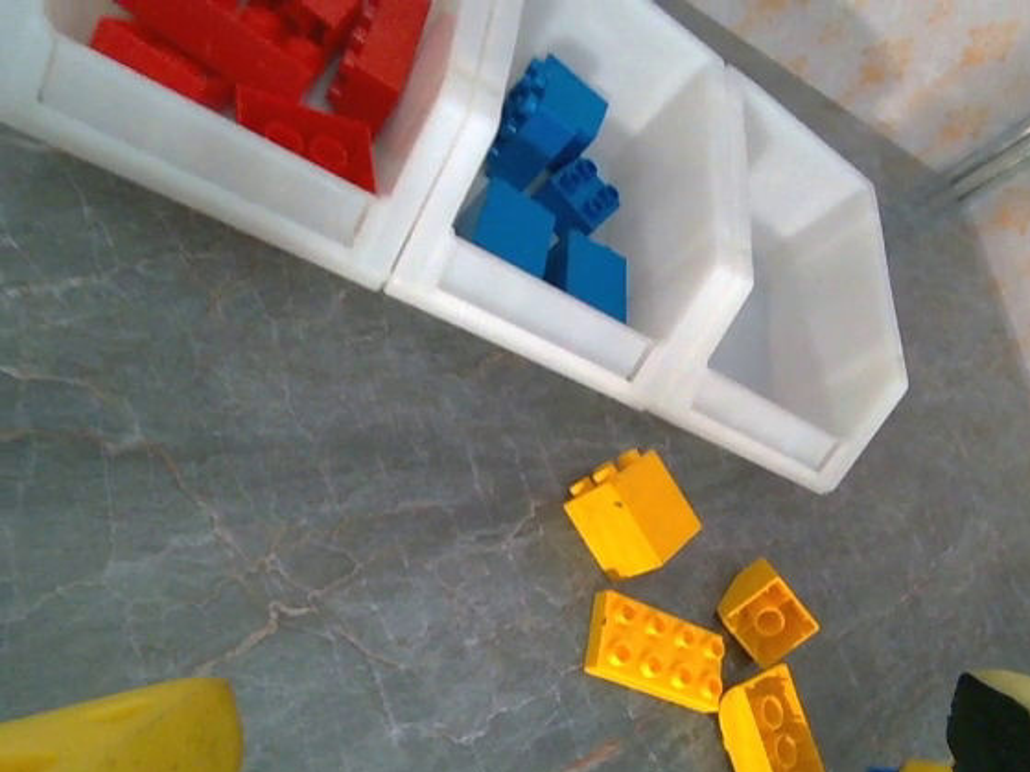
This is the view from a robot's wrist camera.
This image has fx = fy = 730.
Scanning upward from the bottom edge of the image, which of the yellow toy brick at (x=645, y=649) or the red lego at (x=328, y=139) do you hit first?

the yellow toy brick

If the blue lego at (x=509, y=225) were knocked directly away from the red lego at (x=328, y=139), would it slide toward the right or left edge of the picture?

right

Suppose a toss meant for the yellow toy brick at (x=645, y=649) hit the red lego at (x=328, y=139) instead. Did it go wide to the right or left of the target, as seen by the camera?

left

